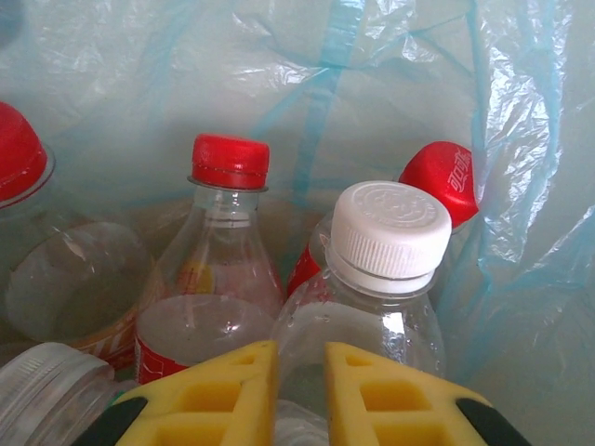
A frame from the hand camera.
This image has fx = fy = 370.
**Question:** Depth estimate for pixel (x=368, y=155), please. Report lengths in millimeters. Return JSON.
**Answer:** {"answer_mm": 150}

**Question:** camera to pixel (x=216, y=372) distance pls
Report lengths in millimeters. Return JSON.
**Answer:** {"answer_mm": 73}

**Question:** Is the camera more than 70 mm away from pixel (x=114, y=135)? Return JSON.
**Answer:** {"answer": true}

**Question:** In this image, is pixel (x=50, y=59) over 50 mm away from the camera? Return JSON.
**Answer:** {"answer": true}

**Question:** Depth of pixel (x=78, y=144) from the viewer in millimeters? Return JSON.
**Answer:** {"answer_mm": 143}

**Question:** Where along the depth axis is pixel (x=27, y=98), counting from the camera in millimeters? Return JSON.
**Answer:** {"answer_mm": 125}

**Question:** Depth reading at pixel (x=96, y=28) in millimeters? Return JSON.
**Answer:** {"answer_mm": 119}

